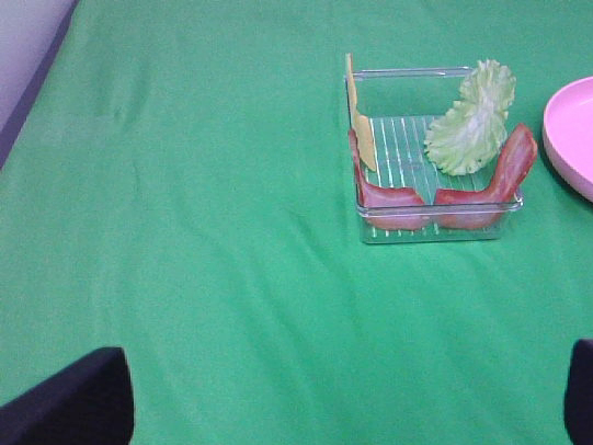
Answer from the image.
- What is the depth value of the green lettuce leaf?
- 502 millimetres
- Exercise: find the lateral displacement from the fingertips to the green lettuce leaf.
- Right: 114 millimetres
